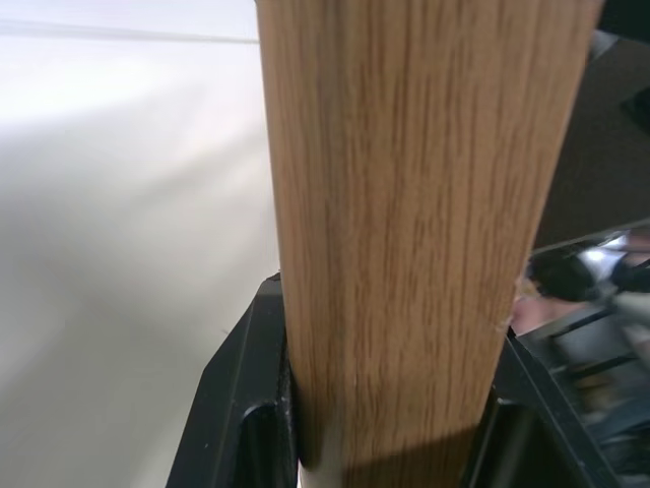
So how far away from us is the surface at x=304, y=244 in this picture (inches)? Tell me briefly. Somewhere near 2.1 inches.
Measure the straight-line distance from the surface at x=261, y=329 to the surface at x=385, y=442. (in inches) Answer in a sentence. I'd say 1.1 inches.
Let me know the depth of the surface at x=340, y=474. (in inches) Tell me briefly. Around 2.5 inches.
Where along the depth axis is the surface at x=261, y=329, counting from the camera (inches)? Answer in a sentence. It's 2.8 inches away.
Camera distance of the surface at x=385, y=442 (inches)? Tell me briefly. 2.4 inches, roughly.
